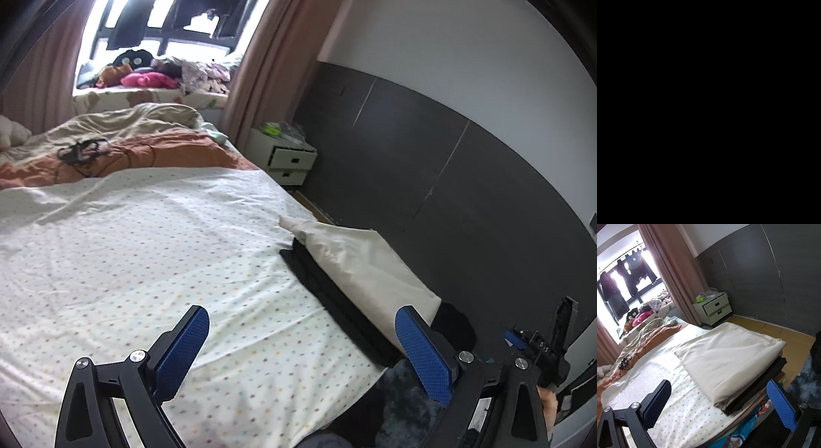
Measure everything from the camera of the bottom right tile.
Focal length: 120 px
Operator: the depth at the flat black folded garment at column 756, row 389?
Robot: 31 centimeters
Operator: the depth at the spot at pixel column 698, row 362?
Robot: 39 centimeters
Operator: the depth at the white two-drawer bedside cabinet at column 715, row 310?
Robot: 163 centimeters
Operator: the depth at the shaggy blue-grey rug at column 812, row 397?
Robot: 45 centimeters
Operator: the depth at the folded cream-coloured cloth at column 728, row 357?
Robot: 37 centimeters
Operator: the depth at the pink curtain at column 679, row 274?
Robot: 159 centimeters
